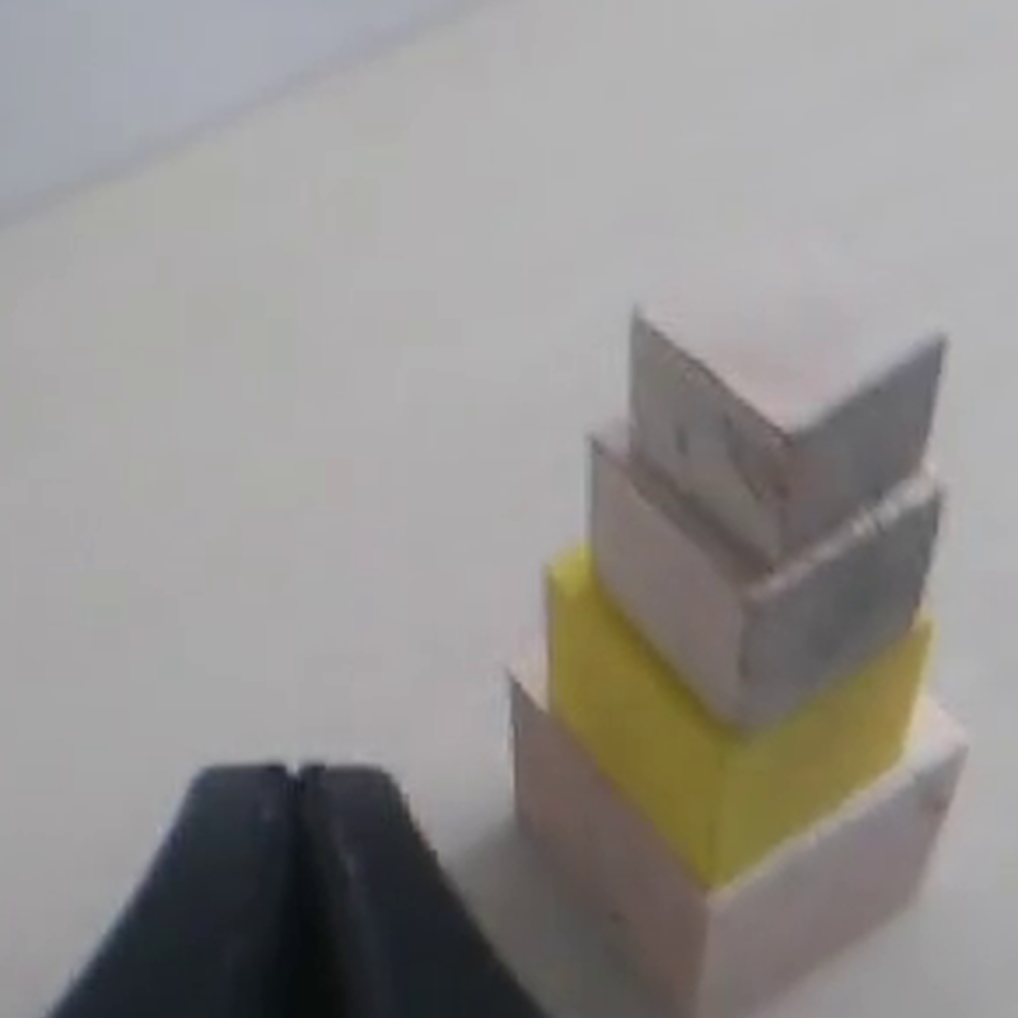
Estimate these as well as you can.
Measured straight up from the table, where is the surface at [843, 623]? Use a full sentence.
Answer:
Measured up from the table, the surface at [843, 623] is at 6.2 inches.
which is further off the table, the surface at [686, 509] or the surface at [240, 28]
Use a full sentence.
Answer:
The one that's higher is the surface at [686, 509].
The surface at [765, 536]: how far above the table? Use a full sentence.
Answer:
The surface at [765, 536] is 7.6 inches above the table.
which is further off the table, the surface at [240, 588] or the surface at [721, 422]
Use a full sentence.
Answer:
Of the surface at [240, 588] and the surface at [721, 422], the surface at [721, 422] is higher.
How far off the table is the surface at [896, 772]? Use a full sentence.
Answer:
Measured up from the table, the surface at [896, 772] is at 3.1 inches.
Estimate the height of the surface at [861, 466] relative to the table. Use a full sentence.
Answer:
Measured up from the table, the surface at [861, 466] is at 8.0 inches.
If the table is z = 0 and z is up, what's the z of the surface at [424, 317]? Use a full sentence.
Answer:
Measured up from the table, the surface at [424, 317] is at 0.0 inches.
